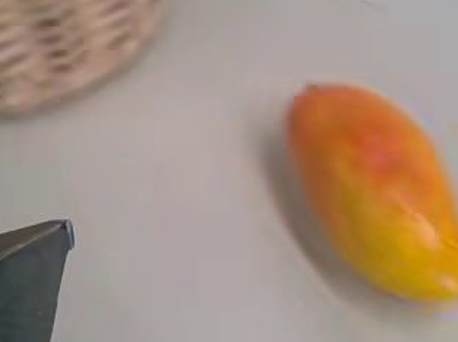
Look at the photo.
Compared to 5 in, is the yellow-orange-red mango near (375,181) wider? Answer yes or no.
No.

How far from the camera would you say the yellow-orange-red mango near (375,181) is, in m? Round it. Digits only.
0.22

